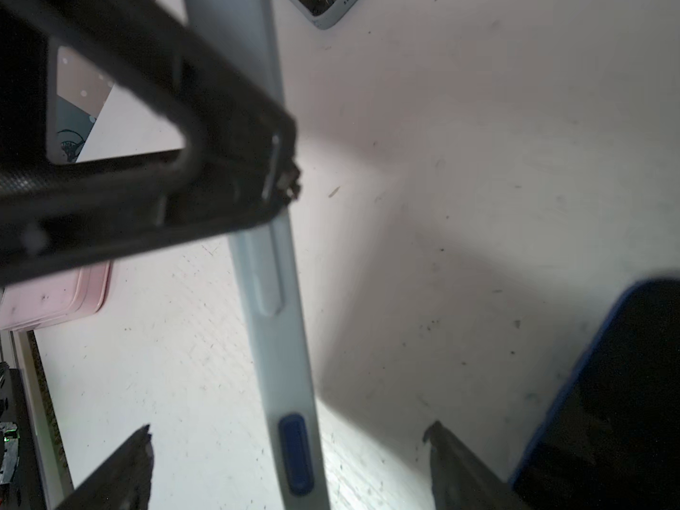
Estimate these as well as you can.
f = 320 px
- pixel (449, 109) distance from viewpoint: 171 millimeters
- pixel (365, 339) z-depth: 157 millimeters
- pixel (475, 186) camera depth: 155 millimeters
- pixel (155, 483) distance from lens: 190 millimeters
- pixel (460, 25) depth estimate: 182 millimeters
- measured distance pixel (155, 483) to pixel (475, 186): 247 millimeters
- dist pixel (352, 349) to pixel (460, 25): 165 millimeters
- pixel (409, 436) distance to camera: 138 millimeters
